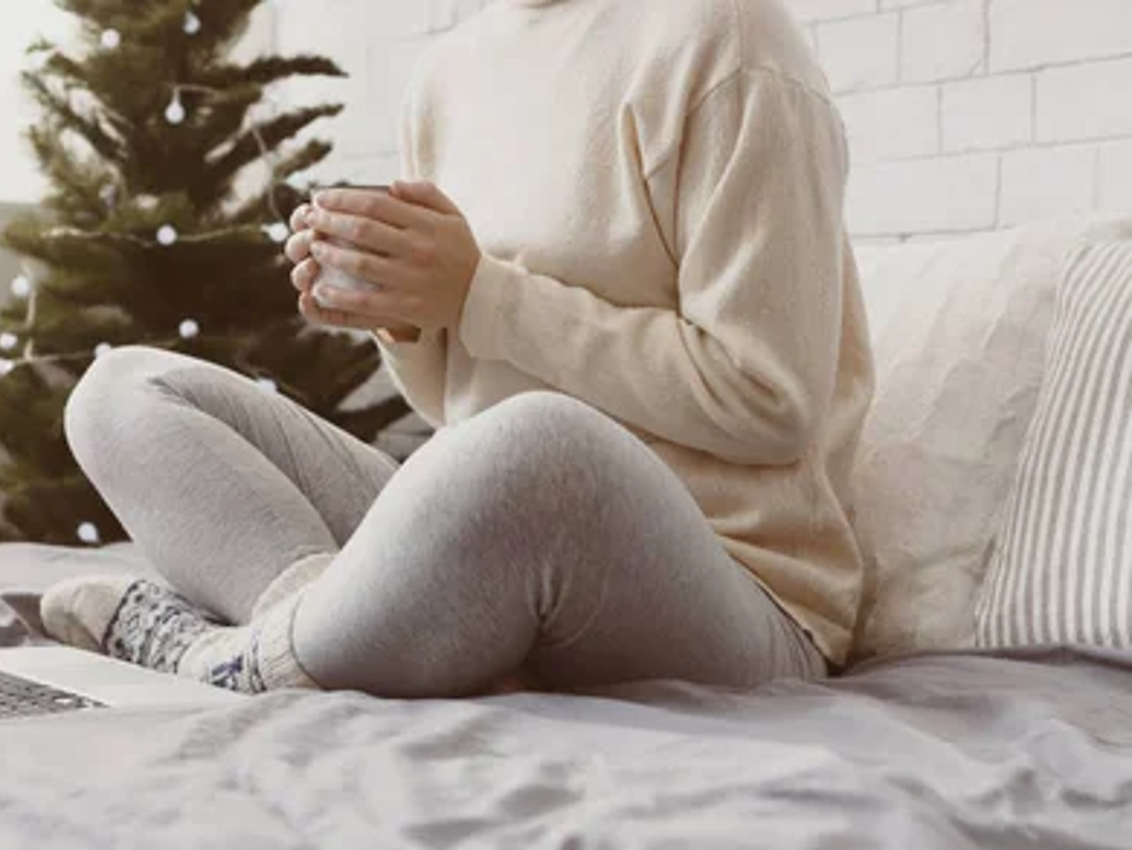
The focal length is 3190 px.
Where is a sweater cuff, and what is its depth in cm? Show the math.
Position in the image: (489, 308)
Edges: (480, 358), (497, 259)
Span in pixels = sqrt((497 - 480)^2 + (358 - 259)^2) = 100 px
True span ≈ 7.1 cm
Depth = focal length * true span / span in pixels = 3190 * 7.1 / 100 = 226.5 cm
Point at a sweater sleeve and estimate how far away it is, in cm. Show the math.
Position in the image: (727, 288)
Edges: (599, 407), (843, 131)
Span in pixels = sqrt((843 - 599)^2 + (407 - 131)^2) = 368 px
True span ≈ 25.7 cm
Depth = focal length * true span / span in pixels = 3190 * 25.7 / 368 = 222.8 cm
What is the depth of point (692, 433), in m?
2.24
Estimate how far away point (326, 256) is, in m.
2.22
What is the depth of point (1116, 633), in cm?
217.7
